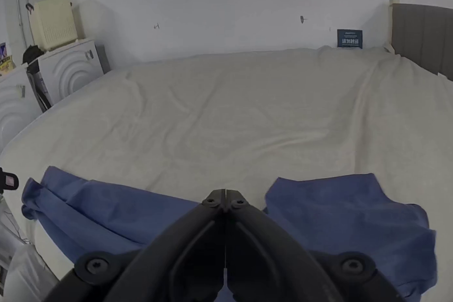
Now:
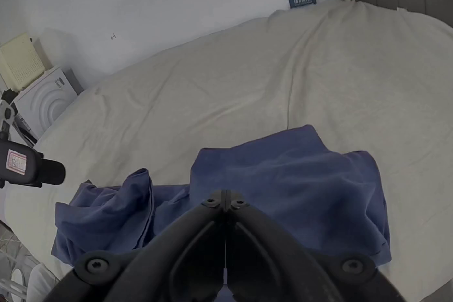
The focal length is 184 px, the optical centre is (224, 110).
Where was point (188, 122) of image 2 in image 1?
[249, 143]
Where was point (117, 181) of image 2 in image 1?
[160, 185]
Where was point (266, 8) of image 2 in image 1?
[315, 41]
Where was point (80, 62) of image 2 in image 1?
[114, 41]
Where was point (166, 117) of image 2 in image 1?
[222, 130]
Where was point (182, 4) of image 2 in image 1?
[235, 14]
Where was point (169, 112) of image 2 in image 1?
[224, 125]
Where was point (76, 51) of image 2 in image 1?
[114, 30]
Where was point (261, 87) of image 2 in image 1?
[324, 125]
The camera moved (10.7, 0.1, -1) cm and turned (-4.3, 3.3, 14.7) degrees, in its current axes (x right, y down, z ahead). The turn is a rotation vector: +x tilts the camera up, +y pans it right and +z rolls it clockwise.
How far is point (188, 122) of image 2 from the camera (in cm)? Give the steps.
In image 1: (249, 143)
Lens distortion: small
Corrected for the turn = (249, 143) rotated by (4.3, -3.3, -14.7) degrees = (244, 123)
Shift in x = 244 - 188 = 56 px
Pixels from centre = 244 - 224 = 20 px
Depth = (focal length * move right - pixels from centre * move ahead) / shift = (184 * 10.7 - 20 * (-1)) / 56 = (1968.8 - (-20)) / 56 = 1988.8 / 56 = 35.5 cm
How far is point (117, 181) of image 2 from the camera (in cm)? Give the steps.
In image 1: (160, 185)
Lens distortion: too large to triangulate
Depth by eye ~ 28.1 cm
